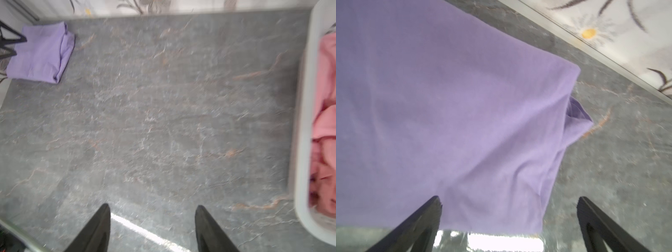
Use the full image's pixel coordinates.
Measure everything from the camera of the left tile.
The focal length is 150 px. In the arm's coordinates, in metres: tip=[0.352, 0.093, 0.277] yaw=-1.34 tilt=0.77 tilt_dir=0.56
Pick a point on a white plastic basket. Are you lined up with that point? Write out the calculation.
White plastic basket: pixel (305, 138)
Where the gripper would land if lowered straight down: (185, 183)
Offset right in the image ≈ 0.174 m
Offset up in the image ≈ 0.068 m
Image right, in the arm's axes = (cos(yaw), sin(yaw)) = (cos(-1.34), sin(-1.34)) = (0.229, -0.973)
Image up, in the arm's axes = (-sin(yaw), cos(yaw)) = (0.973, 0.229)
Move = offset right × image right + offset up × image up = 0.174 × (0.229, -0.973) + 0.068 × (0.973, 0.229) = (0.106, -0.154) m
Target = tip + move = (0.352, 0.093) + (0.106, -0.154) = (0.458, -0.061) m
Distance to move = √(0.106² + (-0.154)²) = 0.187 m
Lined up (within 0.02 m)? 0.187 ≥ 0.02, so no
